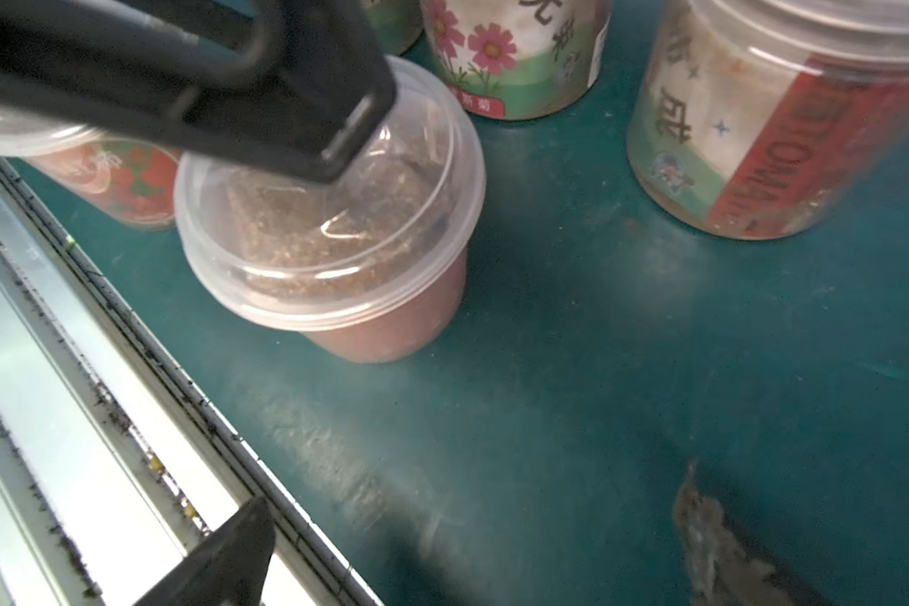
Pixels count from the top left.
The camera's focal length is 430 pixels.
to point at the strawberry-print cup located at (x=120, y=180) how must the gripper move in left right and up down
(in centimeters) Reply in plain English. Jog 13.1cm to the left and 4.8cm up.
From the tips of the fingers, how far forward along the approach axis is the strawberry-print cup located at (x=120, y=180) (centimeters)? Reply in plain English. I'd say 9.5cm.
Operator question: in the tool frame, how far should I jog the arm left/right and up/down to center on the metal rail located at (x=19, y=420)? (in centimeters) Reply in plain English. It's 16.9cm to the left and 2.7cm down.
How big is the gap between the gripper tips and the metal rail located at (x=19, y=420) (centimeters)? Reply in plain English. 18.1cm from the fingertips.
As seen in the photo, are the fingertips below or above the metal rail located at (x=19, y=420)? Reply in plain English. In the photo, the fingertips are below the metal rail located at (x=19, y=420).
